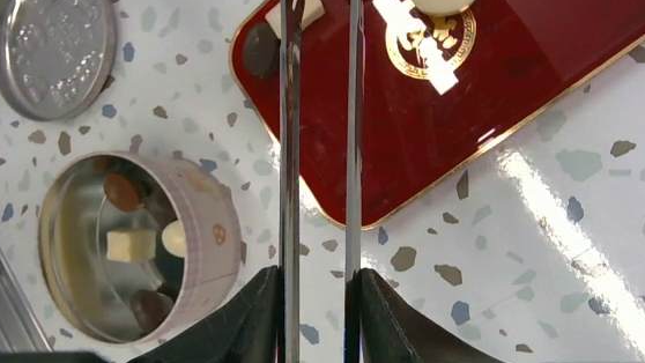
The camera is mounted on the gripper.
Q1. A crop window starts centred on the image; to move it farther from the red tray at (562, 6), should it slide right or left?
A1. left

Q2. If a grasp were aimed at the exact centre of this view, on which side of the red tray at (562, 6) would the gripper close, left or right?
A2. left

